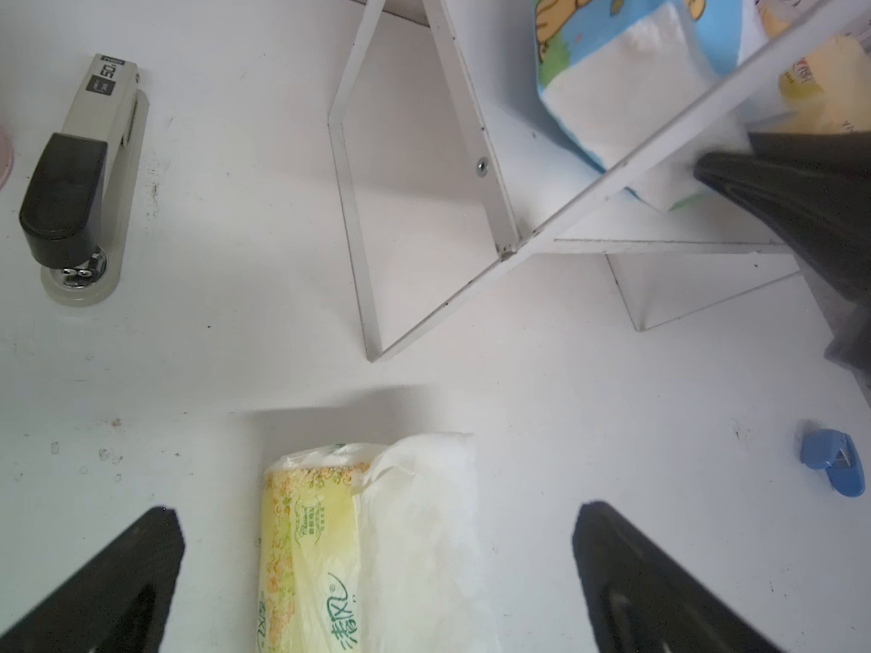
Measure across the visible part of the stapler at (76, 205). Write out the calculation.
Physical span ≈ 14.9 cm
Edges: (60, 302), (102, 55)
Span in the image = √((102 − 60)² + (302 − 55)²) = 251 px
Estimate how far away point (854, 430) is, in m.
0.479
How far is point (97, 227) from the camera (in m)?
0.215
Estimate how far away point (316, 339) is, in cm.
28.1
